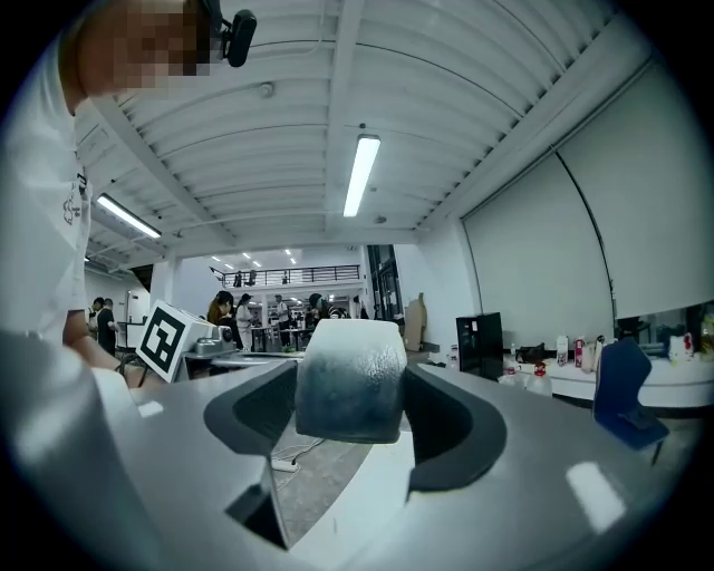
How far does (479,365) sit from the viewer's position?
5.151ft

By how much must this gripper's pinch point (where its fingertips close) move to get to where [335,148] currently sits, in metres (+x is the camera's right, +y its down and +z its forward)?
(-0.163, -1.362, 1.299)

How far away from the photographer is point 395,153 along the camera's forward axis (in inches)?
65.35

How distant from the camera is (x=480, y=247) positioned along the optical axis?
2286 millimetres

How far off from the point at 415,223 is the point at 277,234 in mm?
2909

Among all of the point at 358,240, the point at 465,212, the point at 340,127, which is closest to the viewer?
the point at 340,127

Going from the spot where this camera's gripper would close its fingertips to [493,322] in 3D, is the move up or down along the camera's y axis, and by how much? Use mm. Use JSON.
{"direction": "down", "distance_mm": 442}

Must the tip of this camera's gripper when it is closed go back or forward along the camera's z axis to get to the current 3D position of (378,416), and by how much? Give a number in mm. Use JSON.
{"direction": "back", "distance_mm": 43}

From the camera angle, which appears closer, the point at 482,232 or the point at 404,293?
the point at 482,232

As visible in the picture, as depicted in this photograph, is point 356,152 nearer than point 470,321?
Yes

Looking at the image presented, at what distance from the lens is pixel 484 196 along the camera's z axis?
197.2 cm

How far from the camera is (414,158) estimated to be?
174.1 cm

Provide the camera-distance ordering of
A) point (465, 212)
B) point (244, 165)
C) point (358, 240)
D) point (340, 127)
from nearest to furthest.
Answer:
point (340, 127)
point (244, 165)
point (465, 212)
point (358, 240)

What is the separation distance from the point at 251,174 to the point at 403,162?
188.3 centimetres

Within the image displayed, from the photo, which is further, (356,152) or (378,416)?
(356,152)

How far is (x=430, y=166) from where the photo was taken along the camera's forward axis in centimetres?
186.5

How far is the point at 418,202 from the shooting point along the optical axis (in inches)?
105.08

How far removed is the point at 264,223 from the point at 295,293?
297.2 centimetres

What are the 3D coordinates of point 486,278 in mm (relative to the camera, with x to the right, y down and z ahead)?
(2077, -51, 2201)

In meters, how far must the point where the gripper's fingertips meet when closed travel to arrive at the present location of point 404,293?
4.74

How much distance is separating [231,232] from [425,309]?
4440mm

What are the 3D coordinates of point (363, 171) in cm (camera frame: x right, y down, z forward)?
(10.5, -109.5, 149.4)

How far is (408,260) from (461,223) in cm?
178.3

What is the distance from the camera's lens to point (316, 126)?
1253 mm

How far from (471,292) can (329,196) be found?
259.3 cm

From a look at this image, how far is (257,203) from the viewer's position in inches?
88.04

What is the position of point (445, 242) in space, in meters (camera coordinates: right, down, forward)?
(1.730, -0.726, 2.857)
